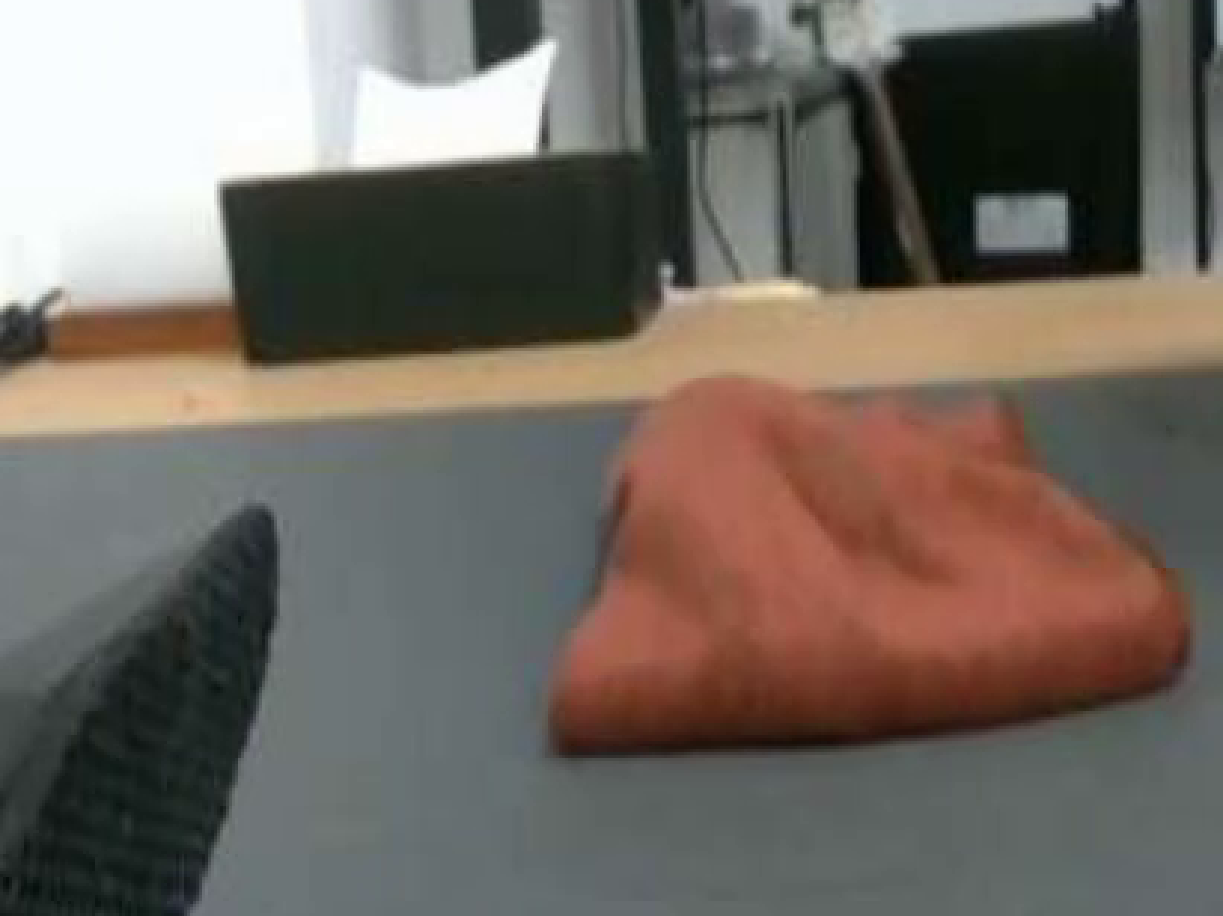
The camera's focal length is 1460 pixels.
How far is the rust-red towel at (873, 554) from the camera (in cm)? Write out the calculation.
True span ≈ 12.3 cm
Edges: (605, 568), (1125, 541)
Span in the image = √((1125 - 605)² + (568 - 541)²) = 521 px
Depth = focal length · true span / span in the image = 1460 · 12.3 / 521 = 34.5 cm
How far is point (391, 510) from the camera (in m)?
0.52
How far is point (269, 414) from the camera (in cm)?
69.7
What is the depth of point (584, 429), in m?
0.61
